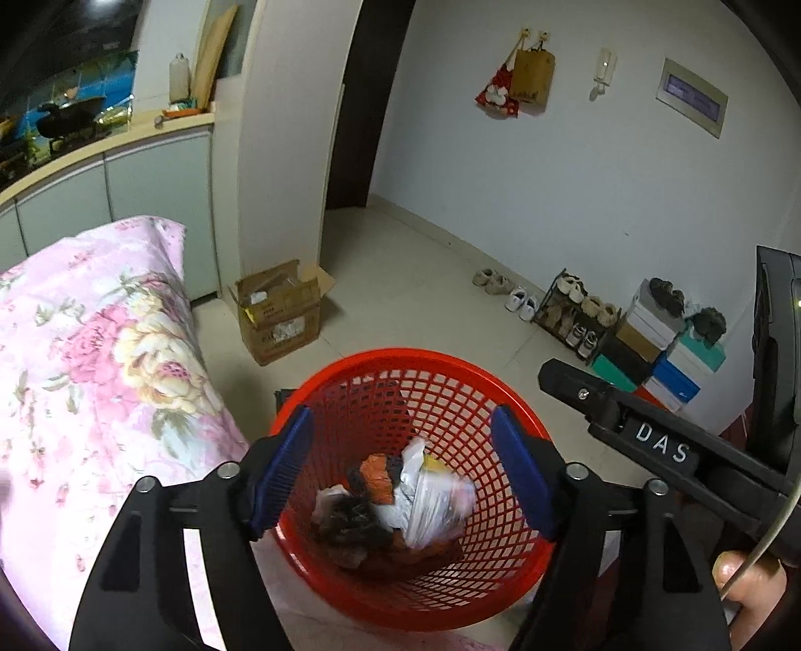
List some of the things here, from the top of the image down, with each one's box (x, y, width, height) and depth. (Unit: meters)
brown cardboard box: [232, 259, 102, 107], 0.907 m
shoe: [472, 268, 22, 18], 1.662 m
shoe rack: [533, 268, 89, 98], 1.449 m
shoe: [485, 272, 27, 23], 1.634 m
shoe: [556, 275, 22, 20], 1.372 m
shoe: [569, 280, 17, 25], 1.347 m
shoe: [505, 286, 22, 26], 1.588 m
shoe: [518, 296, 20, 26], 1.530 m
shoe: [581, 296, 21, 22], 1.305 m
shoe: [596, 303, 22, 26], 1.268 m
shoe: [544, 304, 18, 28], 1.466 m
shoe: [557, 306, 20, 33], 1.416 m
brown cardboard box: [616, 321, 45, 42], 1.219 m
shoe: [565, 324, 22, 25], 1.399 m
shoe: [577, 331, 21, 29], 1.356 m
red plastic basket: [271, 349, 280, 282], 0.252 m

